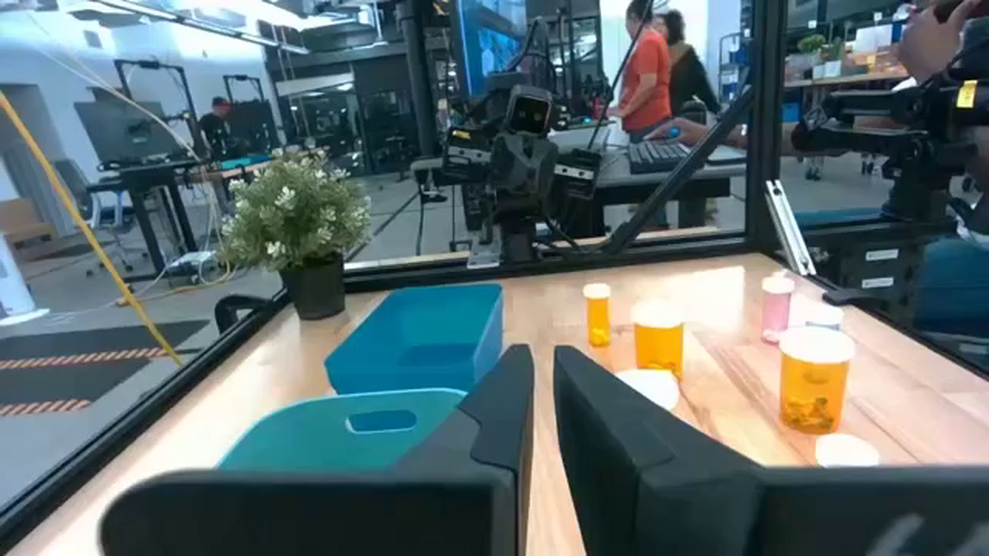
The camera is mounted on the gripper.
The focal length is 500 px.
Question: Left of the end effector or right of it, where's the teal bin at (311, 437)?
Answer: Confirmed: left.

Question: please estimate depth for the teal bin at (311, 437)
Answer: It's about 12.8 inches away.

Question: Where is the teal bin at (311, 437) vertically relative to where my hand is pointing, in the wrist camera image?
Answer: Offset is 5.9 inches down.

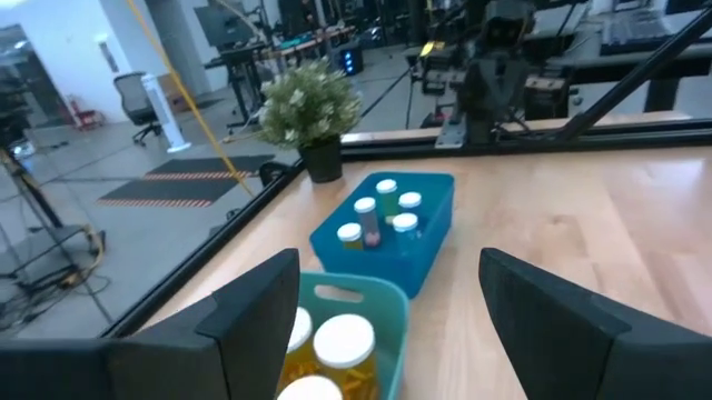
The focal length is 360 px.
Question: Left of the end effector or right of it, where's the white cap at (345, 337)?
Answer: Confirmed: left.

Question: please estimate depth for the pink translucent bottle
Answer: It's about 17.8 inches away.

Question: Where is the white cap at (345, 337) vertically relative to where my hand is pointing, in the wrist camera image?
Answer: Offset is 5.1 inches down.

